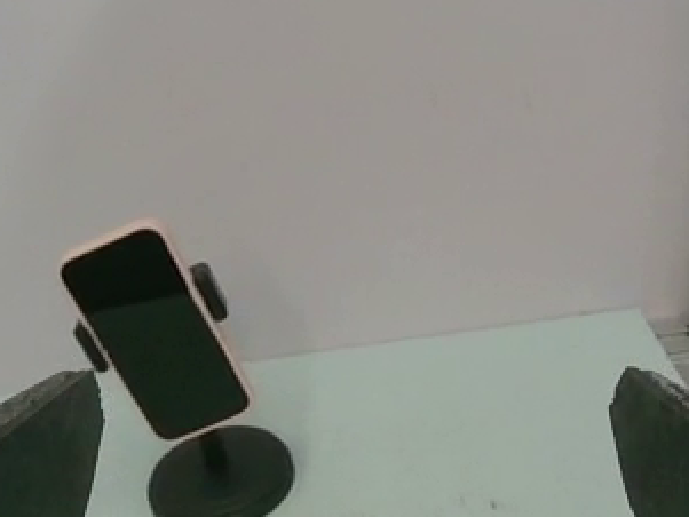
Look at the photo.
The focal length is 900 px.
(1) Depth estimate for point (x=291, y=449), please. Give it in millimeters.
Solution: The distance between the lens and point (x=291, y=449) is 705 millimeters.
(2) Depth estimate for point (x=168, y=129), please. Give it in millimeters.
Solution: The distance between the lens and point (x=168, y=129) is 741 millimeters.
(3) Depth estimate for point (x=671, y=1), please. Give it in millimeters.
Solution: The distance between the lens and point (x=671, y=1) is 701 millimeters.
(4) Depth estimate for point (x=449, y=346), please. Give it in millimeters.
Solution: The distance between the lens and point (x=449, y=346) is 801 millimeters.
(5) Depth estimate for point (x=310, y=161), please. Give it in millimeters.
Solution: The distance between the lens and point (x=310, y=161) is 753 millimeters.
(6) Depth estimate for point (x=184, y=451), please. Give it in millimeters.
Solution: The distance between the lens and point (x=184, y=451) is 699 millimeters.
